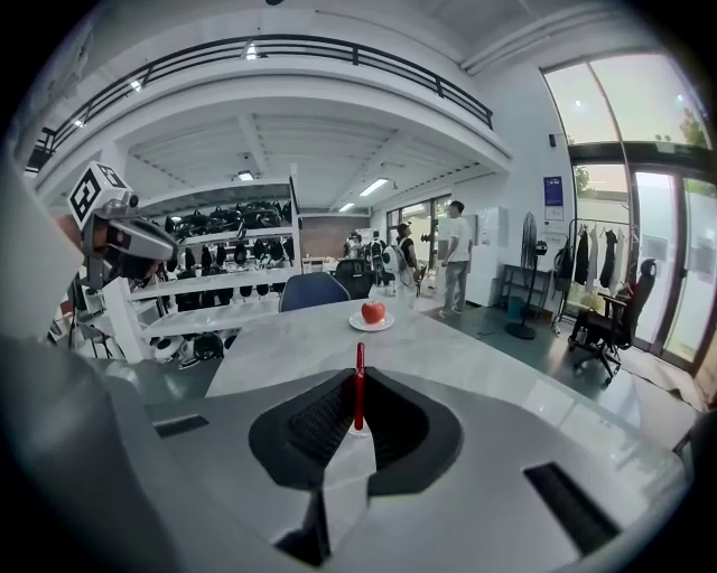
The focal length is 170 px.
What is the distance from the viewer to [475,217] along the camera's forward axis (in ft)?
8.088

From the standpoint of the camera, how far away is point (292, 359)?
1.237 feet

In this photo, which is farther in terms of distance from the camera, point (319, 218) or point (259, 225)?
point (319, 218)

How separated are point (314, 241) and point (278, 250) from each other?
10.414 feet

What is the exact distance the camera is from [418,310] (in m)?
2.836

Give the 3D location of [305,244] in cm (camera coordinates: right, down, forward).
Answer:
(-164.8, -125.4, 494.2)

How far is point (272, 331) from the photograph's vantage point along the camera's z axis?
0.510 meters

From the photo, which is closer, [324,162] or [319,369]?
[319,369]

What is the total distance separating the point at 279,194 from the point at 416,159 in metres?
2.451

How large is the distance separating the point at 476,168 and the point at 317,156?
2.826m

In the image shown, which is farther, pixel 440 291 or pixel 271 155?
pixel 440 291

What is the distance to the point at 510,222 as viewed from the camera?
212.4 centimetres

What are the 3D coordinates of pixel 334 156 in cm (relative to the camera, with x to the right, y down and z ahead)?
(-42.2, -217.3, 242.3)

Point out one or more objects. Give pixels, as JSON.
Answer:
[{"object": "star stick", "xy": [360, 385]}]

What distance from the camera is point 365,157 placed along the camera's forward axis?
2.509 meters

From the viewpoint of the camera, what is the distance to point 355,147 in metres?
2.180

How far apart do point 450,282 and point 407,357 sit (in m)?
2.178

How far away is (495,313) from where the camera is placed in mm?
2092
